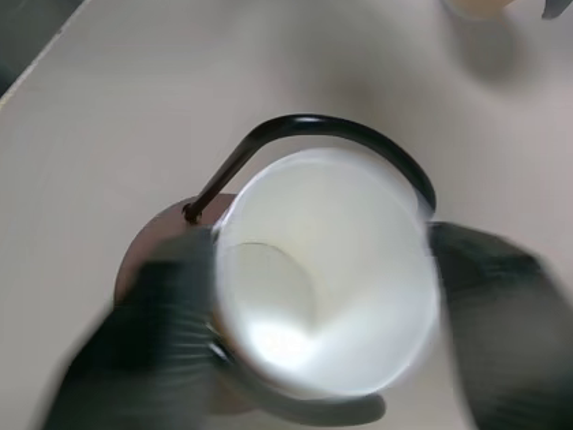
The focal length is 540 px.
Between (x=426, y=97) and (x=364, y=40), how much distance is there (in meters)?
0.05

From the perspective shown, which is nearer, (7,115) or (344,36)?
(7,115)

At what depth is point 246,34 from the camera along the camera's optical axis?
310mm

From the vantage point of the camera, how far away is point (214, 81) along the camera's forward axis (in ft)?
0.97

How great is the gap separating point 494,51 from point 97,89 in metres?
0.27

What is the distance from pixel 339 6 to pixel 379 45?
0.04 meters

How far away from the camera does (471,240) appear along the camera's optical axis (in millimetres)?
88

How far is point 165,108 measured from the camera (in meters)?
0.28

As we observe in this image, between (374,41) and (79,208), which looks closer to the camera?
(79,208)

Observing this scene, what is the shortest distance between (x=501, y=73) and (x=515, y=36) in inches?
1.49

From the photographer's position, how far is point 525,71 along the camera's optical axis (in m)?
0.39

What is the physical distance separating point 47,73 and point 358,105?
17.6 cm

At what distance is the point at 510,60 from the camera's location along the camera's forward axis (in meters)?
0.38

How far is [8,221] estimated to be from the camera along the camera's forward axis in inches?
9.53

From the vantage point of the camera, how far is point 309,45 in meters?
0.32

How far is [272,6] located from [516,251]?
0.28 meters

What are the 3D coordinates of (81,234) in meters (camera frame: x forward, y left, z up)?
(0.251, 0.097, -0.009)

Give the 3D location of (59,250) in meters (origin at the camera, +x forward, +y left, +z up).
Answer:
(0.246, 0.105, -0.016)

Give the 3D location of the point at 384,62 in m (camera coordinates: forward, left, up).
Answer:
(0.342, -0.062, 0.098)

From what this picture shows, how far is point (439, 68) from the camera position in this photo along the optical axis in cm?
35.8
